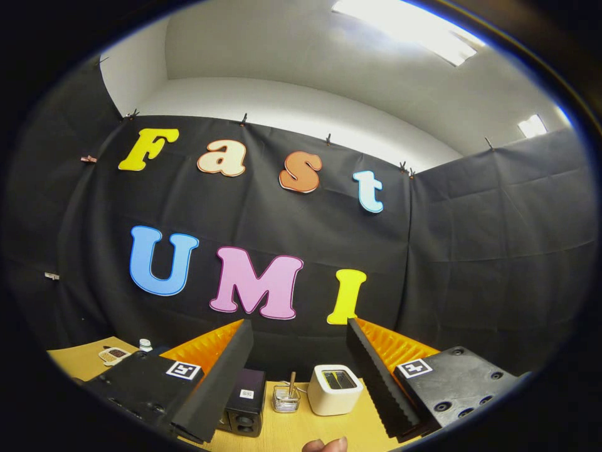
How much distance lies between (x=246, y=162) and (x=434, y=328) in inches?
52.35

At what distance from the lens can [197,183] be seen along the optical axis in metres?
0.874

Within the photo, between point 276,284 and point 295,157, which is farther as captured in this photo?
point 295,157

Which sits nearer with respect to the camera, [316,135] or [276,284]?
[276,284]

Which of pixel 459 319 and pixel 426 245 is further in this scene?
pixel 426 245

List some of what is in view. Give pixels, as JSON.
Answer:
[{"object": "wooden table", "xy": [303, 430]}, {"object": "dark window", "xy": [337, 379]}, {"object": "small wire holder", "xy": [286, 400]}, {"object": "small white-capped bottle", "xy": [145, 344]}]

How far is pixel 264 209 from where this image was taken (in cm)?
92.4

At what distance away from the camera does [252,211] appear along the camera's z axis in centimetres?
90.4

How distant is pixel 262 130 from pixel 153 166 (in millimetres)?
653

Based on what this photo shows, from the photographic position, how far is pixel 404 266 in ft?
3.408

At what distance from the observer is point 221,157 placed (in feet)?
3.105

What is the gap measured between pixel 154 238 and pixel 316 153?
3.221 feet

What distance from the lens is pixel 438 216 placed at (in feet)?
3.290

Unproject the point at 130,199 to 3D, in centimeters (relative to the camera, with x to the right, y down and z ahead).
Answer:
(-84.0, -15.9, 74.3)

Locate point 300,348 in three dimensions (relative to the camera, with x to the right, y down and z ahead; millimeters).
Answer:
(-3, 615, 756)

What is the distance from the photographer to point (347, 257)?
3.145 ft

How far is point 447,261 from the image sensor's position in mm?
839

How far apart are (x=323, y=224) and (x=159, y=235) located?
76.9 cm
